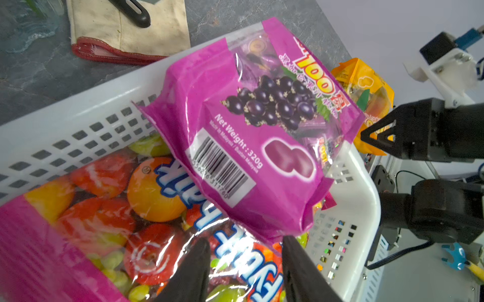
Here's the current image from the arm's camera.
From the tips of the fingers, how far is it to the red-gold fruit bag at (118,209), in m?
0.093 m
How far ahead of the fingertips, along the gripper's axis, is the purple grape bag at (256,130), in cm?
4.3 cm
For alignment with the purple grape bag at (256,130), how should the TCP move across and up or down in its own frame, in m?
0.008 m right, 0.047 m up
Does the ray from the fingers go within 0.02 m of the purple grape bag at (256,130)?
Nope
